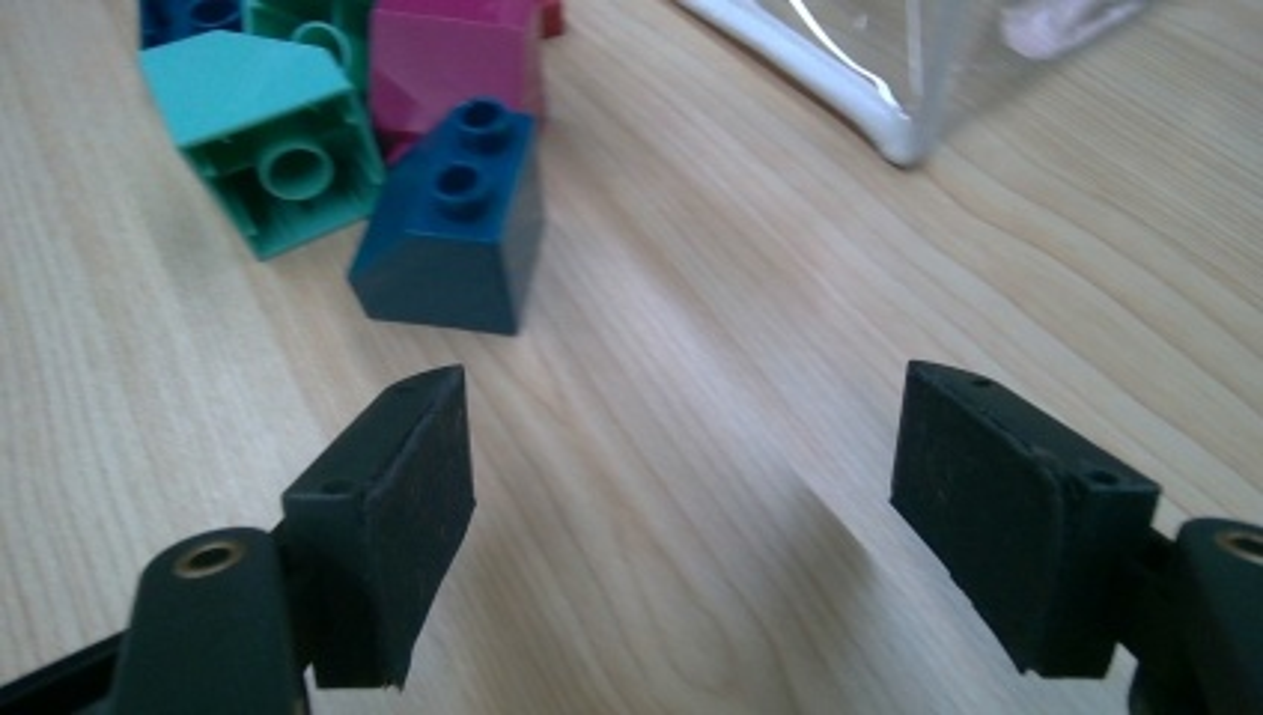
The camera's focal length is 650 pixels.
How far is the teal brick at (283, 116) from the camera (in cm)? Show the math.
Physical size ~ 3.2 cm
Opposite edges: (192, 163), (351, 83)
Size in pixels = sqrt((351 - 192)**2 + (163 - 83)**2) = 178 px
Distance from the camera = focal length * physical size / size in pixels = 650 * 3.2 / 178 = 11.7 cm
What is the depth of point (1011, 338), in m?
0.135
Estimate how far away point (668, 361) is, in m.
0.129
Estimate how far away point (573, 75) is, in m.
0.170
